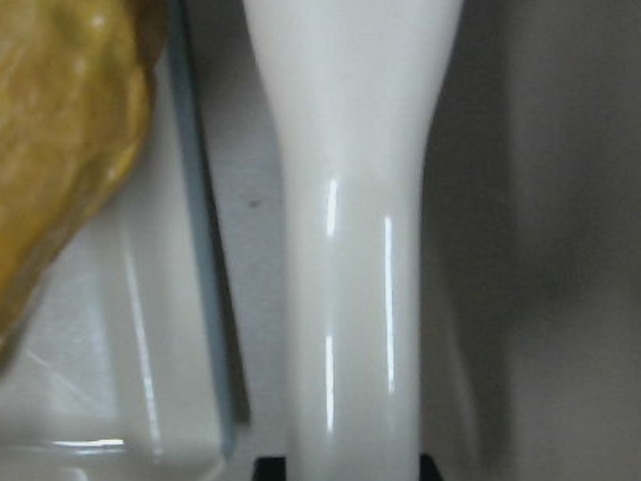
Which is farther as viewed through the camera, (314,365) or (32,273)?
(32,273)

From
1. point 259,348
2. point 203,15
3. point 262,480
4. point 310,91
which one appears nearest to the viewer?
point 310,91

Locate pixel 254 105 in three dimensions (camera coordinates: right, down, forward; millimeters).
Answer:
(-17, -35, 188)

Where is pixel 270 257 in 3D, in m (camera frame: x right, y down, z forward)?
(-0.014, 0.005, 0.198)

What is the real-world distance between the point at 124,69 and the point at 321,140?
4.2cm

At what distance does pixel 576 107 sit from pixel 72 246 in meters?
0.136

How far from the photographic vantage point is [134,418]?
0.690 feet

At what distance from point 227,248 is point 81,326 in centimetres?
4.8

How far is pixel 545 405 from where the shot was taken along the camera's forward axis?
0.202 m

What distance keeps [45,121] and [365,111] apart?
59 mm

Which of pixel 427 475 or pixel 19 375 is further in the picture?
pixel 19 375

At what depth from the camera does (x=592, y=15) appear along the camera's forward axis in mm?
176

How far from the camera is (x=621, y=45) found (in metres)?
0.177

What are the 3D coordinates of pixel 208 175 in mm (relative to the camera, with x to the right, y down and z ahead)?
(-30, -17, 195)

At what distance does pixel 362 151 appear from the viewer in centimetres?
12.0

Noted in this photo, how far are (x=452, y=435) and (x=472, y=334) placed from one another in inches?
1.21

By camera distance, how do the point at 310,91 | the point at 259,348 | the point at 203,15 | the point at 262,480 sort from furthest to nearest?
the point at 259,348, the point at 203,15, the point at 262,480, the point at 310,91

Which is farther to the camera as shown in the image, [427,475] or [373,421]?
[427,475]

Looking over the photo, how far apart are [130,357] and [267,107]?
0.263ft

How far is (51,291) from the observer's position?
0.666ft

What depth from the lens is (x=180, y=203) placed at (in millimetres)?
192

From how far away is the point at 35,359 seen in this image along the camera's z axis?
0.684 feet

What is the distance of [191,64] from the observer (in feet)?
0.615
